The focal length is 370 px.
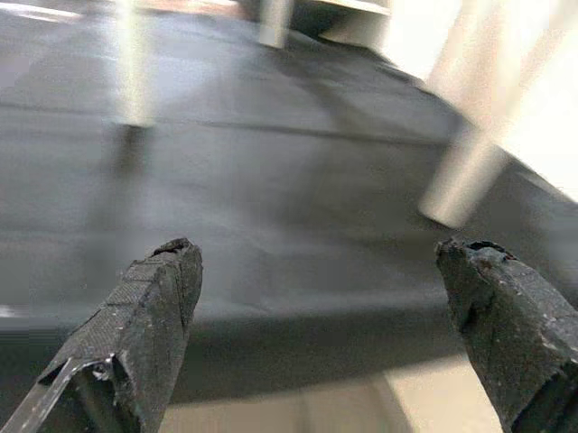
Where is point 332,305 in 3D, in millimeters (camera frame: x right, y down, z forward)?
(30, 63, 253)

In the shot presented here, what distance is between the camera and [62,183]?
0.304 metres

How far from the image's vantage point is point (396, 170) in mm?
452

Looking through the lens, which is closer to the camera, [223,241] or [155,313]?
[155,313]

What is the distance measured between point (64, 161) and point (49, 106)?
0.391 feet

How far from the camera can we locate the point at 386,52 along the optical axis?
3.077 ft

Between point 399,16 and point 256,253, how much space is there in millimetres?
841

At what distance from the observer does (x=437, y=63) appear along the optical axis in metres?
0.784

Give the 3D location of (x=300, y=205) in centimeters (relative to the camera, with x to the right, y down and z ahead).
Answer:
(1.0, -0.7, 34.7)

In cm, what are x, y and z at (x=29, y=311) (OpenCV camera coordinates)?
(-14.6, 5.5, 20.7)

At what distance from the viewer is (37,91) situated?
425mm

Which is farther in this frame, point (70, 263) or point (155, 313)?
point (70, 263)

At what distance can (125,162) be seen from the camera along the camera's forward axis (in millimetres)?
346

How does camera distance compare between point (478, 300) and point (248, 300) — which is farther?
point (248, 300)

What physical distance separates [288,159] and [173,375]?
35.2cm

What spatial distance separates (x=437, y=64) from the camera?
78.4 centimetres

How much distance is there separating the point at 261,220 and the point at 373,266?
0.328 feet

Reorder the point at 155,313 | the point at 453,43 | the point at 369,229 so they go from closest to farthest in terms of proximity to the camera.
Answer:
the point at 155,313, the point at 369,229, the point at 453,43

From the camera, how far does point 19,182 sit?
0.293 metres

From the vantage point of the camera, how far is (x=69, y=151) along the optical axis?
1.125ft

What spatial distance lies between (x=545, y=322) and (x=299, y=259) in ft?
0.733

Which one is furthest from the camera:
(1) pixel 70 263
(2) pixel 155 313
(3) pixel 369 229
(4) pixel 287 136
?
(4) pixel 287 136

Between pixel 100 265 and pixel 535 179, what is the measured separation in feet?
1.775
